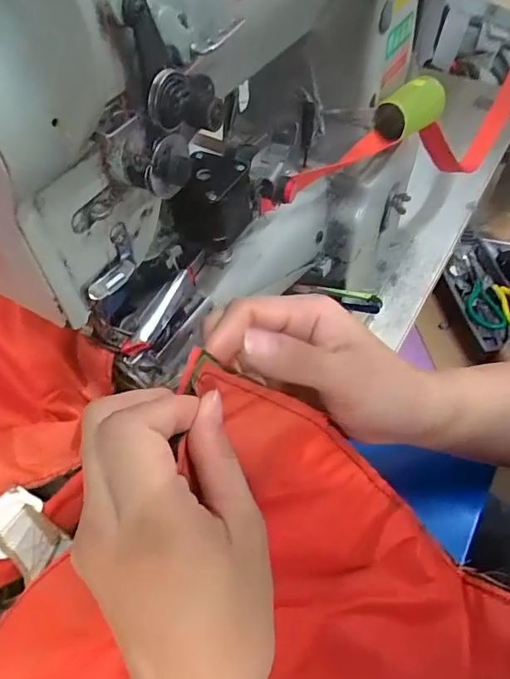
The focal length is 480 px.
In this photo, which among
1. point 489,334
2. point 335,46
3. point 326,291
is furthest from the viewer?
point 489,334

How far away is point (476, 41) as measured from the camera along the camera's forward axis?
3.927 ft

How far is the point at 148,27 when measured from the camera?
180 millimetres

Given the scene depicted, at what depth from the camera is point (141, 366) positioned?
0.323 m

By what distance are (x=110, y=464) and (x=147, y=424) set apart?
0.018 metres

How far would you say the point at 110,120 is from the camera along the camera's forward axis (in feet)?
0.655

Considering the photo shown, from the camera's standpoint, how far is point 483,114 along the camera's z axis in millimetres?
869

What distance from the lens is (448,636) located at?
12.20 inches

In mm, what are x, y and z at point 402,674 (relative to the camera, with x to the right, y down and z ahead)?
(91, 207, 296)

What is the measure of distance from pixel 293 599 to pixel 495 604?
5.60 inches

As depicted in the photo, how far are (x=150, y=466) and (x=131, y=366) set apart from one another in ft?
0.538

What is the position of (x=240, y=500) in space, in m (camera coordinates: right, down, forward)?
(-0.006, 0.066, 0.198)

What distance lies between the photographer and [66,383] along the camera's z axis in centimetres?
35.6

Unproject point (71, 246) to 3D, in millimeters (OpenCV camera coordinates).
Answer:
(-85, -43, 221)

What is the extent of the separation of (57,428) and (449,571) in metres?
0.294

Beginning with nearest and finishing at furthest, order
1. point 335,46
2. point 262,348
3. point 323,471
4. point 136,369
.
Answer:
point 262,348 → point 323,471 → point 136,369 → point 335,46

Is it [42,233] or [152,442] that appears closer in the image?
[152,442]

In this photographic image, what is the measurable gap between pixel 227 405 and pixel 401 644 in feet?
0.690

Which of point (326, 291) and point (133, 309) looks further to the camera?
point (326, 291)

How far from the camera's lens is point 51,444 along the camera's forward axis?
33.3 centimetres

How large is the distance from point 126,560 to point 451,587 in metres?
0.266

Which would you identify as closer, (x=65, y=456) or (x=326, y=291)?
(x=65, y=456)

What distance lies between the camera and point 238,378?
218 millimetres
